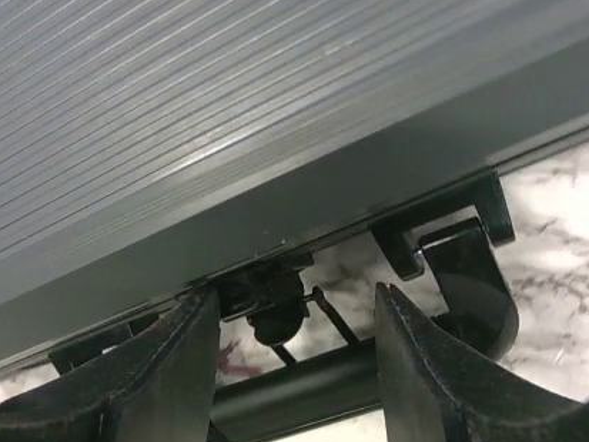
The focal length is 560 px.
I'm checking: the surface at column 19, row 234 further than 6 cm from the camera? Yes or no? yes
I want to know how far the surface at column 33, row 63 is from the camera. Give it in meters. Its depth is about 0.127 m.
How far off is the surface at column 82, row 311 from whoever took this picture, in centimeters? Roughly 13.9 cm from the viewpoint.
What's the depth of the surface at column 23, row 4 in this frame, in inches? Estimated at 5.1 in.
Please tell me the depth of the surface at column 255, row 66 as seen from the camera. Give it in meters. Looks like 0.108 m.
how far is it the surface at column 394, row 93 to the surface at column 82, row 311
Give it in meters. approx 0.092 m
